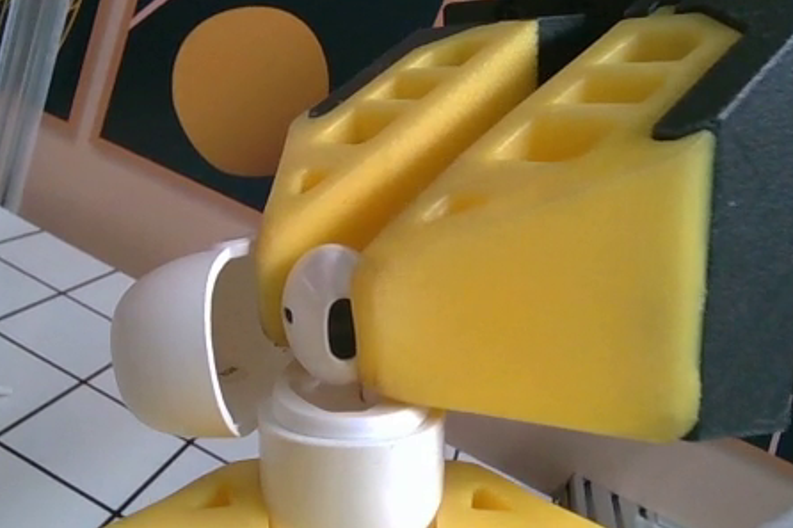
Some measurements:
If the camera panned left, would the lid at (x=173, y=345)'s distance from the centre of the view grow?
No
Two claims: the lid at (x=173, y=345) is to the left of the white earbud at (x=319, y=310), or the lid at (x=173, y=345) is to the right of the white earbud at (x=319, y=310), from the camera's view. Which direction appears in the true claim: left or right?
Left
